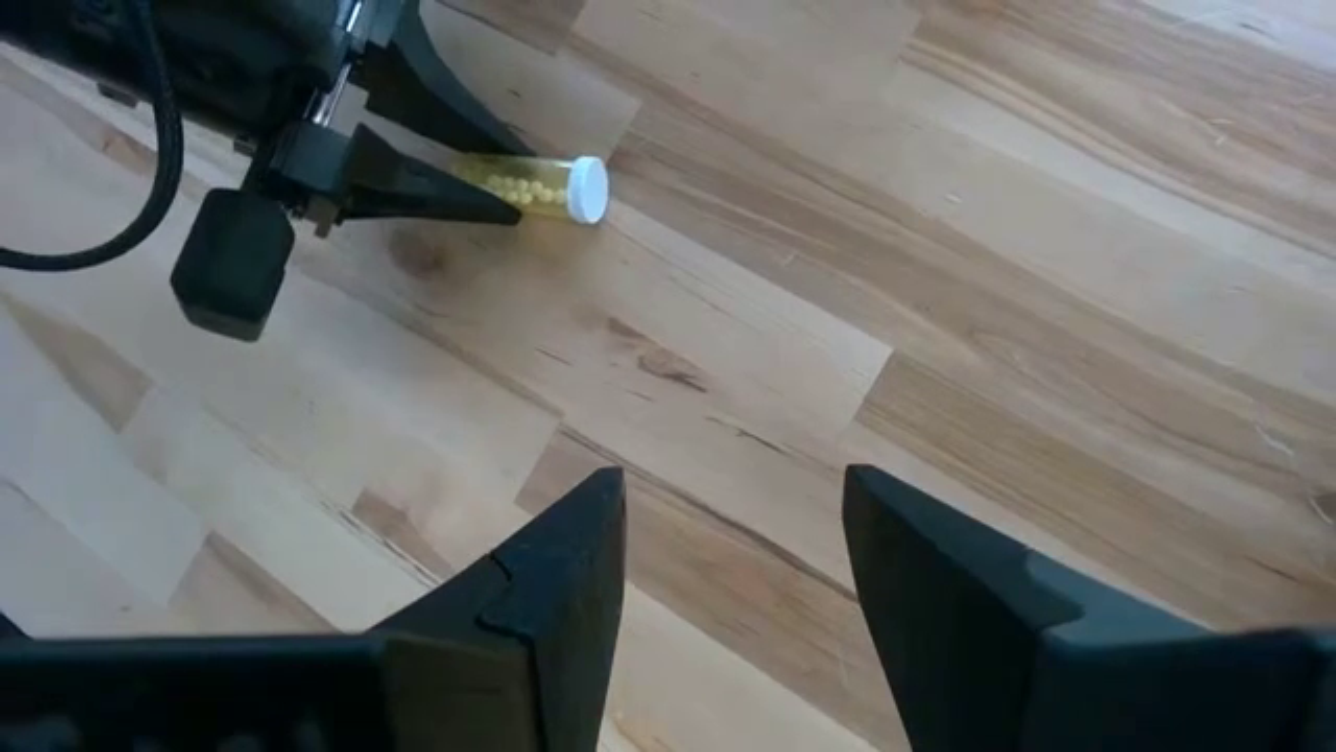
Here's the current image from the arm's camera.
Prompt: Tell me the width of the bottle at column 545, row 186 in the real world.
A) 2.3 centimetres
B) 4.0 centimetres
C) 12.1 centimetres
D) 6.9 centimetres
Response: A)

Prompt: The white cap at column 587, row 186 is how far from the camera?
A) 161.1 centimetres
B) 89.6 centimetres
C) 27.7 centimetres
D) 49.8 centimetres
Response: C)

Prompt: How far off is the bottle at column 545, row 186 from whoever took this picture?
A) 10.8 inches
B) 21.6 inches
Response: A)

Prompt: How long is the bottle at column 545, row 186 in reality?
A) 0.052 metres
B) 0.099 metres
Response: A)

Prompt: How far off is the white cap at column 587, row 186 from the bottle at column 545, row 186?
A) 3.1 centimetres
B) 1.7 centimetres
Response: B)

